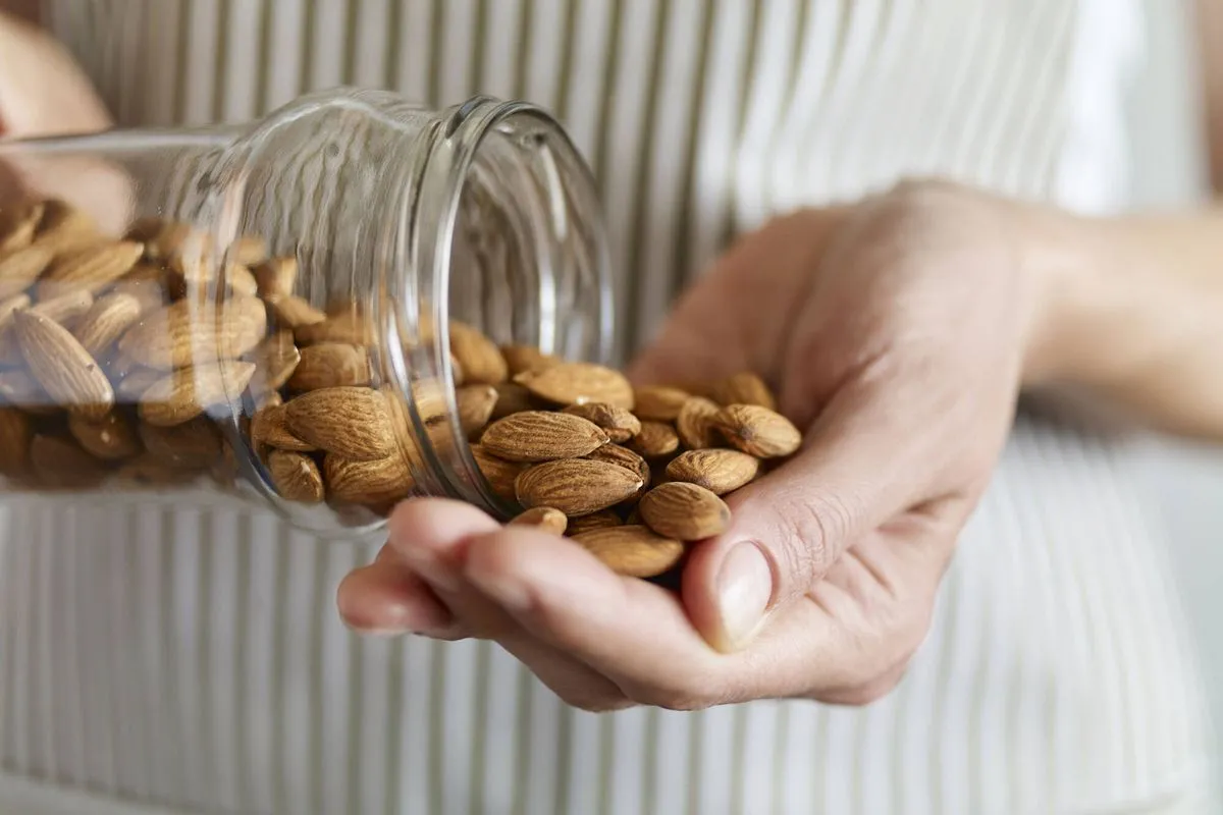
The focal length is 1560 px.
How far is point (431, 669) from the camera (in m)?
0.349
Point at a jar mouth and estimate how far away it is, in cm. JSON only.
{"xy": [542, 243], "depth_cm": 31.0}
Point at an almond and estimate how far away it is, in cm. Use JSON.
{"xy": [196, 332], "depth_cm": 24.0}
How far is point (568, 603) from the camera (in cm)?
20.3
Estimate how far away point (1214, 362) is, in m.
0.360
